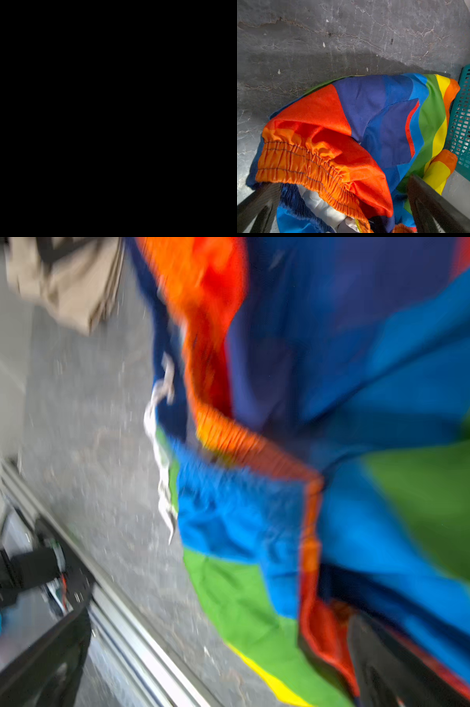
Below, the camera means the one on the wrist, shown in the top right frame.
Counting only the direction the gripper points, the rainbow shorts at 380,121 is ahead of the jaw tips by 12.6 cm.
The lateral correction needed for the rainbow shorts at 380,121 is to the right.
